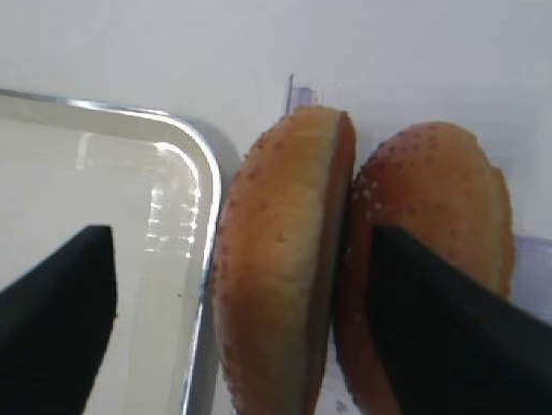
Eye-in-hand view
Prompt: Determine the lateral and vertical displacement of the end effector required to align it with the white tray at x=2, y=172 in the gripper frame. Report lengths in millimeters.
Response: left 103, then down 26

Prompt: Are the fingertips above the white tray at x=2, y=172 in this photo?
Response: no

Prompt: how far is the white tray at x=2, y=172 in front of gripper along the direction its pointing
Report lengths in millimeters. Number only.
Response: 108

